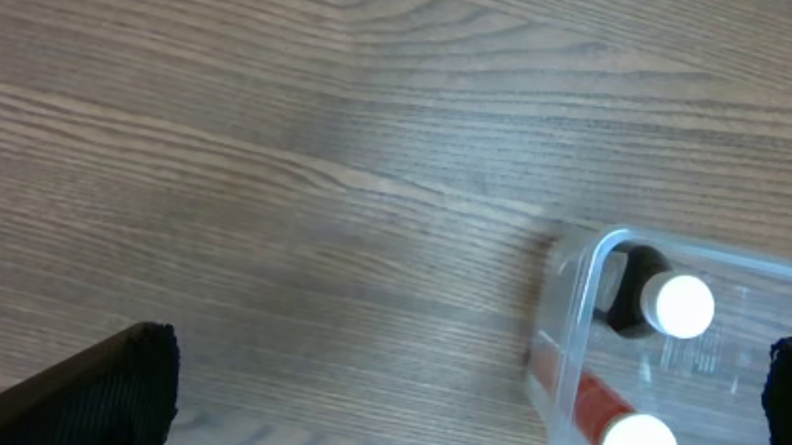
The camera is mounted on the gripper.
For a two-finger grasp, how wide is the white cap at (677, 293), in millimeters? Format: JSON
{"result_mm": 34}
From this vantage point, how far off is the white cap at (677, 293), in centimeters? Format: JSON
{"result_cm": 29.4}
